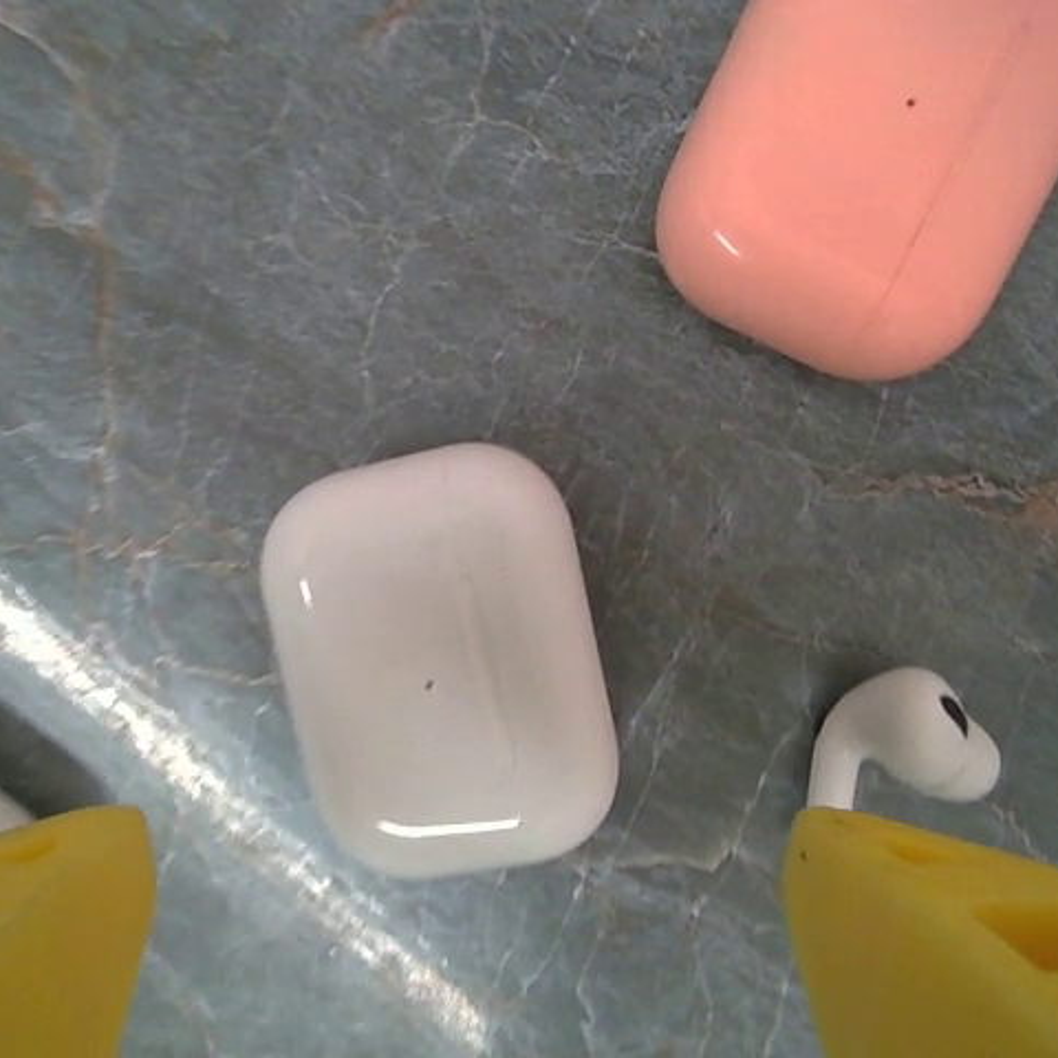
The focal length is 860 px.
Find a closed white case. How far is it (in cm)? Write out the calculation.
Location: (441, 660)
Opposite edges: (396, 458), (481, 868)
Size in pixels = √((481 − 396)² + (868 − 458)²) = 419 px
True size ≈ 5.8 cm
Depth = focal length × true size / size in pixels = 860 × 5.8 / 419 = 11.9 cm
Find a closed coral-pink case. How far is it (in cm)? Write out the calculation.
Location: (884, 166)
Opposite edges: (722, 60), (1037, 217)
Size in pixels = √((1037 − 722)² + (217 − 60)²) = 352 px
True size ≈ 4.4 cm
Depth = focal length × true size / size in pixels = 860 × 4.4 / 352 = 10.8 cm
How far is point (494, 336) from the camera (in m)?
0.129
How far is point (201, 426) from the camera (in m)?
0.134
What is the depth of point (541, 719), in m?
0.115
